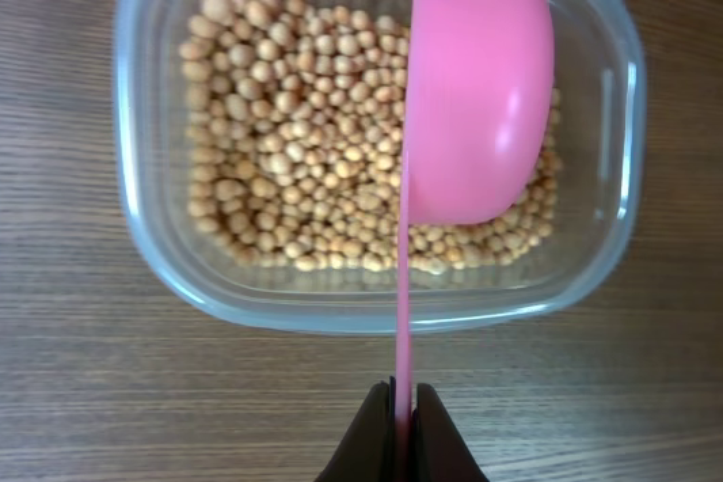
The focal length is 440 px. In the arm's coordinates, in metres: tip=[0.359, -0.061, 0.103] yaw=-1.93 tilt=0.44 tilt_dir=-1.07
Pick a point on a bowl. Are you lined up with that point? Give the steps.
Bowl: pixel (331, 300)
Spot straight below the gripper: (360, 340)
Error right in the picture ≈ -0.008 m
Error up in the picture ≈ 0.012 m
Picture right, in the arm's axes = (cos(yaw), sin(yaw)) = (cos(-1.93), sin(-1.93)) = (-0.352, -0.936)
Picture up, in the arm's axes = (-sin(yaw), cos(yaw)) = (0.936, -0.352)
Move = error right · picture right + error up · picture up = -0.008 · (-0.352, -0.936) + 0.012 · (0.936, -0.352) = (0.014, 0.003) m
New position = tip + move = (0.359, -0.061) + (0.014, 0.003) = (0.373, -0.058) m
Distance to move = √(0.014² + 0.003²) = 0.014 m
Lined up (within 0.02 m)? 0.014 < 0.02, so yes
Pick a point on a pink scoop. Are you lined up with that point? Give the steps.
Pink scoop: pixel (482, 40)
Spot straight below the gripper: (360, 340)
Error right in the picture ≈ 0.024 m
Error up in the picture ≈ 0.083 m
Picture right, in the arm's axes = (cos(yaw), sin(yaw)) = (cos(-1.93), sin(-1.93)) = (-0.352, -0.936)
Picture up, in the arm's axes = (-sin(yaw), cos(yaw)) = (0.936, -0.352)
Move = error right · picture right + error up · picture up = 0.024 · (-0.352, -0.936) + 0.083 · (0.936, -0.352) = (0.069, -0.052) m
New position = tip + move = (0.359, -0.061) + (0.069, -0.052) = (0.428, -0.113) m
Distance to move = √(0.069² + (-0.052)²) = 0.086 m
Lined up (within 0.02 m)? 0.086 ≥ 0.02, so no
